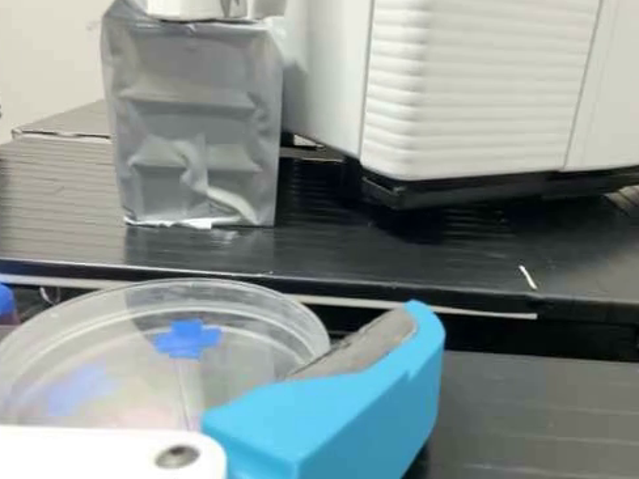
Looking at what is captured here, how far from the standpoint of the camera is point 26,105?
0.782 m

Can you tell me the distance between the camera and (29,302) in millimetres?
292

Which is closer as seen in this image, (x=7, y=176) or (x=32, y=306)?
(x=32, y=306)

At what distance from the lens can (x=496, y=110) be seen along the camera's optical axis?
1.032 ft

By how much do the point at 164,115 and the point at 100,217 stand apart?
7.7cm

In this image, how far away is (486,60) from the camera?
0.983 ft

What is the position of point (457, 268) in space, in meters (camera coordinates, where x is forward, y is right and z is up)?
(0.295, 0.073, -0.016)

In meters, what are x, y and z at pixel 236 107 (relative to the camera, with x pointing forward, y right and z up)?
(0.323, -0.046, 0.073)

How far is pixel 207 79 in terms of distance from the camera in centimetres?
31.7

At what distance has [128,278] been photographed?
0.287 metres

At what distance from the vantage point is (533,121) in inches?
12.97

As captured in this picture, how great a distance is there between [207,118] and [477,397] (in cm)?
22.0

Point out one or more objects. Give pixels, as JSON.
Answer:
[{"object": "lid", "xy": [246, 321]}]

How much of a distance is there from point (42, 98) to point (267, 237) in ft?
1.896

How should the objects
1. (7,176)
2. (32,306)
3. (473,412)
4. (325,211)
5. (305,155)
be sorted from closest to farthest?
1. (473,412)
2. (32,306)
3. (325,211)
4. (7,176)
5. (305,155)

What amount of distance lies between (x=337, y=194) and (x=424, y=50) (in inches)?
5.83

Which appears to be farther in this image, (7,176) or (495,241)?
(7,176)

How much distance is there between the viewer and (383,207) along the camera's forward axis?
386 millimetres
